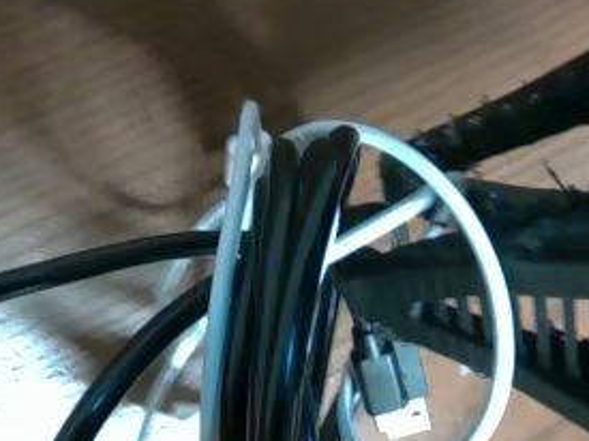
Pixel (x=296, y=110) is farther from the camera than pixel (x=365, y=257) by 6.5 centimeters.
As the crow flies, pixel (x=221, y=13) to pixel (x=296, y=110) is 3.4 centimeters.
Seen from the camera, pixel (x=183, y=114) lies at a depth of 18.6 centimeters.
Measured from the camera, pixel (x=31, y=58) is 16.7 centimeters away.
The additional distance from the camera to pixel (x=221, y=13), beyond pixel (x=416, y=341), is 4.1 centimeters.
